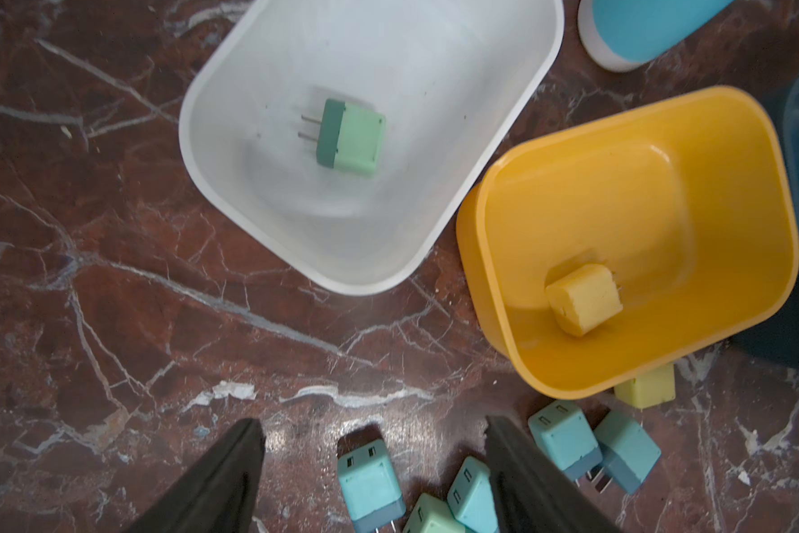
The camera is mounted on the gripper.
To grasp the yellow plug at <585, 299>, the jaws have to slide right.
Along the gripper's pointing direction, the mint green plug at <354, 138> lies ahead of the fingertips by 168 mm.
The axial distance from the jaws to the yellow plug at <585, 299> is 140 mm.
